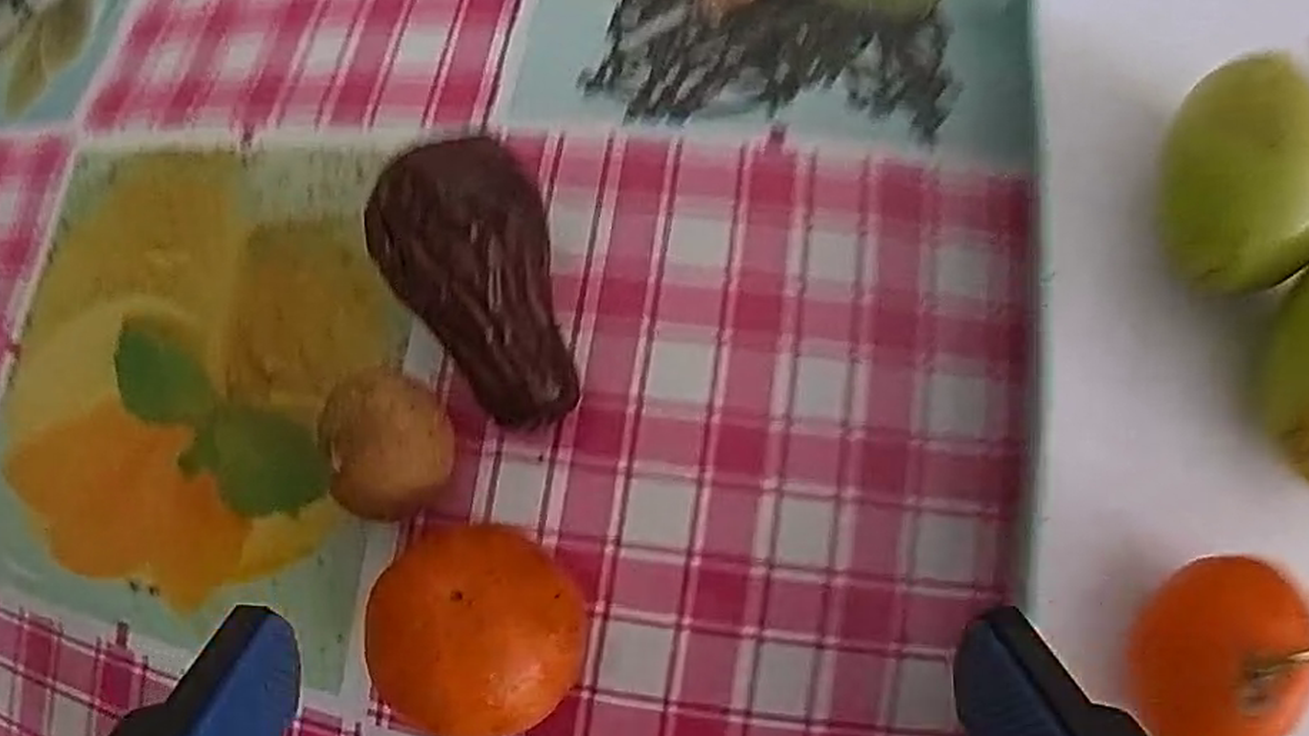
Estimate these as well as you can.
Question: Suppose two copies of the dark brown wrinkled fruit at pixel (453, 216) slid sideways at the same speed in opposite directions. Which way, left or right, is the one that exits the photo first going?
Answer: left

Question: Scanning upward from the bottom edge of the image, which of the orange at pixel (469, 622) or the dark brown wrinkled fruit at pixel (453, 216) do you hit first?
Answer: the orange

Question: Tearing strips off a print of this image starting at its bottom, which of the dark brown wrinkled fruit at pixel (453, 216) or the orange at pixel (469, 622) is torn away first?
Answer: the orange

